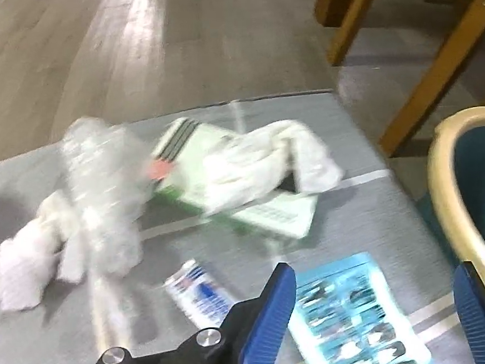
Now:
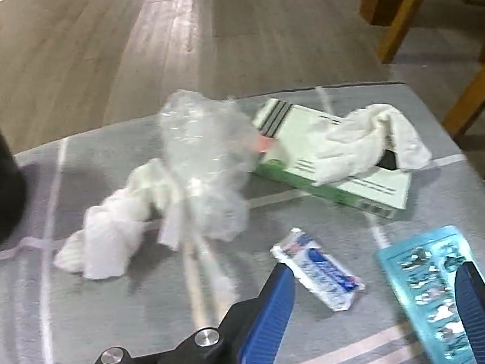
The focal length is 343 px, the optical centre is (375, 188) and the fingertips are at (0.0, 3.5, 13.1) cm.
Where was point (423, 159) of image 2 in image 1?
[330, 180]
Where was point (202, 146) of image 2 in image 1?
[96, 177]
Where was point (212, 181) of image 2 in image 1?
[105, 213]
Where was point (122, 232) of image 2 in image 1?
[33, 264]
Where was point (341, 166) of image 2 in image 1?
[236, 193]
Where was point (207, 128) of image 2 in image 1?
[100, 159]
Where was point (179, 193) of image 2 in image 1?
[78, 226]
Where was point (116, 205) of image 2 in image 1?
[27, 237]
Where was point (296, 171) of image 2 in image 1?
[192, 199]
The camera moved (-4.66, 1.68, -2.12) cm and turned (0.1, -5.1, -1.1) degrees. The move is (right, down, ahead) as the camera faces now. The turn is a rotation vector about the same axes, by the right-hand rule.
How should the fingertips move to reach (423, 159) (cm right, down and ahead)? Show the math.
Same point in image 1: (330, 180)
Lens distortion: small
With the camera's turn undone = (330, 180) rotated by (-0.1, 5.1, 1.1) degrees = (361, 180)
Disparity in x = 361 − 423 = -62 px
Pixels from centre = 361 − 375 = -14 px
Depth = (focal length × move right − pixels from centre × move ahead) / disparity = (343 × (-4.66) − (-14) × (-2.12)) / (-62) = (-1598.38 − 29.68) / (-62) = -1628.06 / (-62) = 26.3 cm
Right of the camera = (x − centre x) × depth / focal length = (423 − 375) × 26.3 / 343 = 3.7 cm
Down from the camera = (y − centre y) × depth / focal length = (159 − 188) × 26.3 / 343 = -2.2 cm
From the fingertips = (right, down, depth) − fingertips = (3.7, -2.2, 26.3) − (0.0, 3.5, 13.1) = (3.7, -5.7, 13.2) cm
Between the fingers? no
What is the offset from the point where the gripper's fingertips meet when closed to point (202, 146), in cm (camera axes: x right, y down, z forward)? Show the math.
Same point in image 1: (96, 177)
Lens distortion: too large to triangulate
Depth by eye ≈ 18.6 cm
Right of the camera ≈ -10.4 cm
Down from the camera ≈ -2.5 cm
From the fingertips = (right, down, depth) − fingertips = (-10.4, -2.5, 18.6) − (0.0, 3.5, 13.1) = (-10.4, -6.0, 5.5) cm
Between the fingers? no
